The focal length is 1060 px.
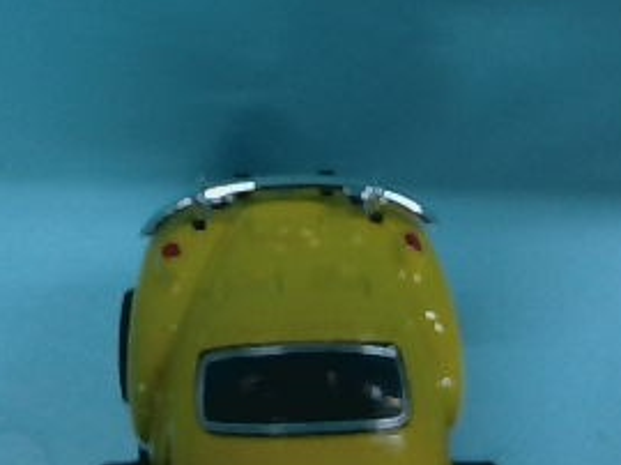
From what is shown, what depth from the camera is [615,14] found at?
0.18 m

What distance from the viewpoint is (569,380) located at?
19.1 centimetres

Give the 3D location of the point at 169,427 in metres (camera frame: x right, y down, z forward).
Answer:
(-0.019, 0.025, 0.141)

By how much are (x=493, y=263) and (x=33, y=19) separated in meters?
0.09

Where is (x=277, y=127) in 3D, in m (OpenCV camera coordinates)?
(-0.006, -0.018, 0.181)

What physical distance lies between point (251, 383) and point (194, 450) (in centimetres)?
1.1

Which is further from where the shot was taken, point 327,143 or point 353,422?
point 327,143

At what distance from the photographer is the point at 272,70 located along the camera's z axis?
179 mm

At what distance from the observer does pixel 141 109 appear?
180 mm

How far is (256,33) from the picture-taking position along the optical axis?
178 millimetres

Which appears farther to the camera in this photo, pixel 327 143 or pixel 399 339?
pixel 327 143

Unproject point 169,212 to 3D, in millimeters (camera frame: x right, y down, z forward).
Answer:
(-21, -3, 154)

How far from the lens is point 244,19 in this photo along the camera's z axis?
0.18m

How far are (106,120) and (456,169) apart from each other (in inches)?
2.38

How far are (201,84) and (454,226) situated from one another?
0.163 ft

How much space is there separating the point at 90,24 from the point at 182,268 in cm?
5.4

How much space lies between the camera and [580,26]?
178 mm

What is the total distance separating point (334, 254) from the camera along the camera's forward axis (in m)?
0.14

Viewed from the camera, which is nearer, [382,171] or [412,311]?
[412,311]

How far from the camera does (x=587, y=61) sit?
0.589ft

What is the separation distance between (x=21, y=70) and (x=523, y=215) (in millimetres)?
89
